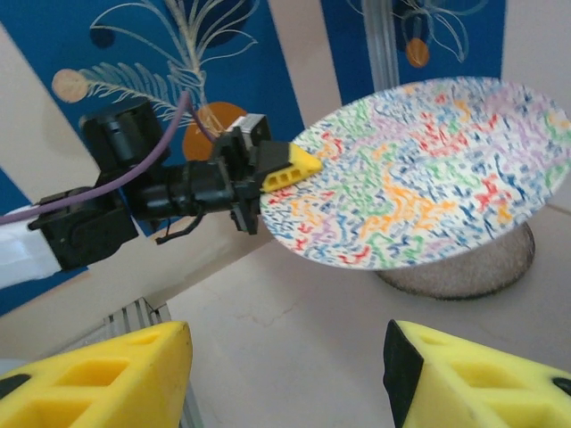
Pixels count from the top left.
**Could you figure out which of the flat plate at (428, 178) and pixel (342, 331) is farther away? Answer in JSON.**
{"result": "pixel (342, 331)"}

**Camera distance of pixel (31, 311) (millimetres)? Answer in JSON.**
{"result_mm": 669}

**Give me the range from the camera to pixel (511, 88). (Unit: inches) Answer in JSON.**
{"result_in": 11.9}

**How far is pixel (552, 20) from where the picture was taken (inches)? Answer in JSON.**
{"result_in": 19.8}

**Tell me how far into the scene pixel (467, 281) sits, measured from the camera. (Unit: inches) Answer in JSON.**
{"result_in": 21.2}

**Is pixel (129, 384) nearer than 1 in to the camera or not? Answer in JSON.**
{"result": false}

